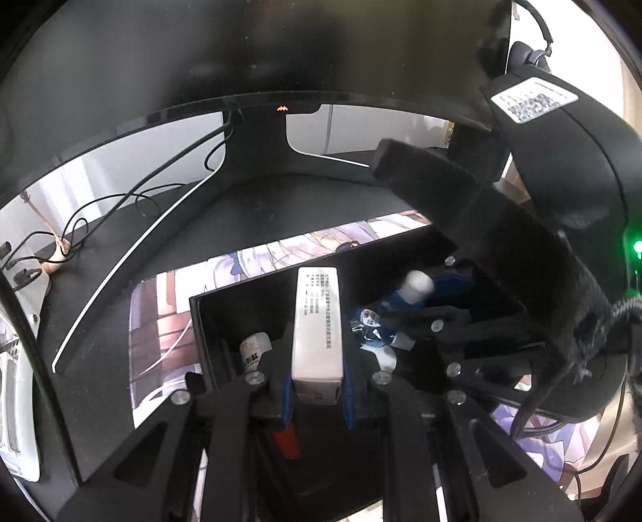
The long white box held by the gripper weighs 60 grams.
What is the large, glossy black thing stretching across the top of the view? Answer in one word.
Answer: Monitor
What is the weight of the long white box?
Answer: 60 grams
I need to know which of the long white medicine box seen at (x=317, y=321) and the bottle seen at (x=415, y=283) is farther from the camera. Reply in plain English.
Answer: I'd go with the bottle.
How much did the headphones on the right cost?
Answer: The photo doesn't show a price, so I can't tell what they cost.
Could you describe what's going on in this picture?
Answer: A black gripper reaches over an open dark container on a black desk, with a narrow white carton between its fingers and a few small items inside the container. A colorful illustrated mat lies underneath, and a big dark screen on a stand rises behind it. Headphones are on the right, and loose cables run along the left.
